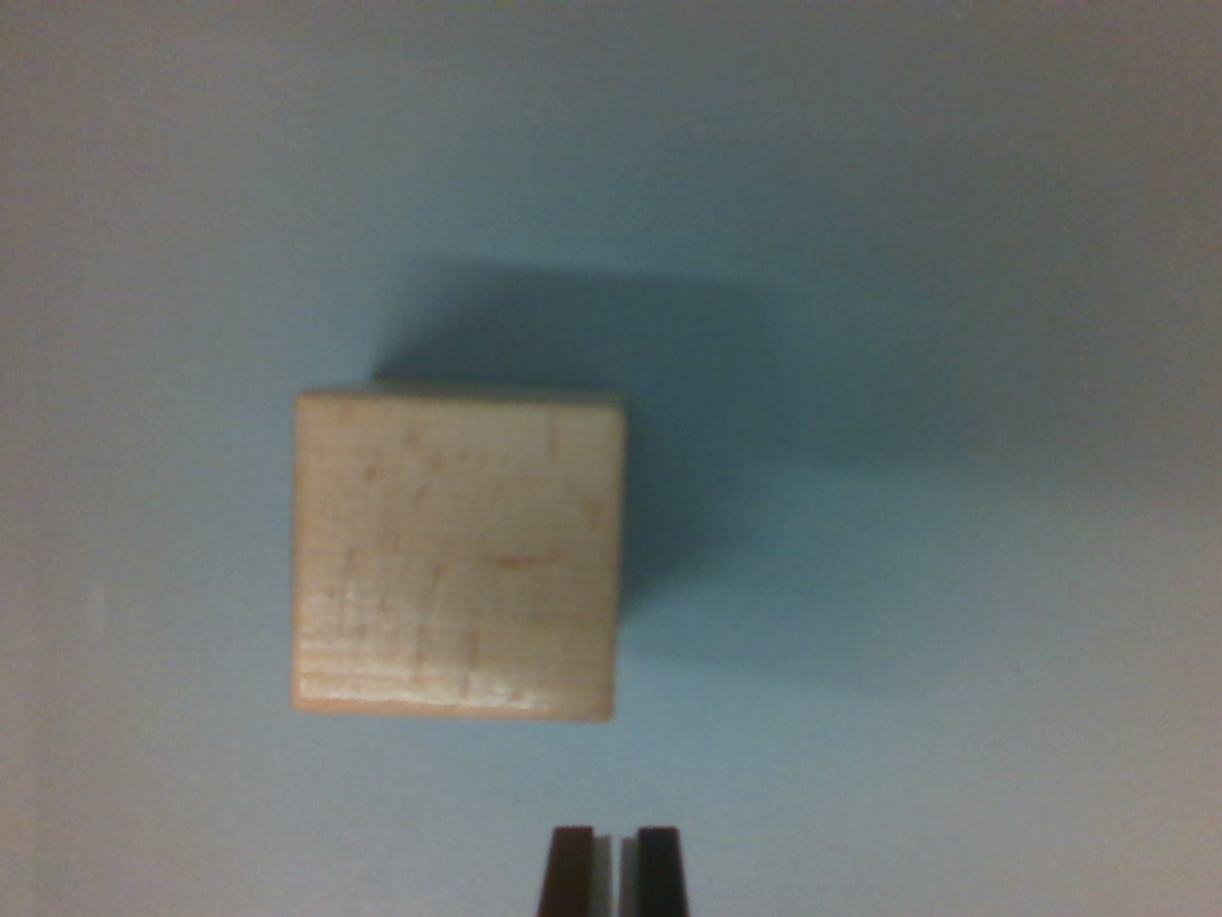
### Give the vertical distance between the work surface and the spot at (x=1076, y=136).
0.0 inches

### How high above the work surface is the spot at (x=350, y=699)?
1.6 inches

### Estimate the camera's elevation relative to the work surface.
7.8 inches

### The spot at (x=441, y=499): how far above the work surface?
1.6 inches

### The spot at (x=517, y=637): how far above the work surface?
1.6 inches

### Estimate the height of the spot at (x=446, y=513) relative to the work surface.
1.6 inches

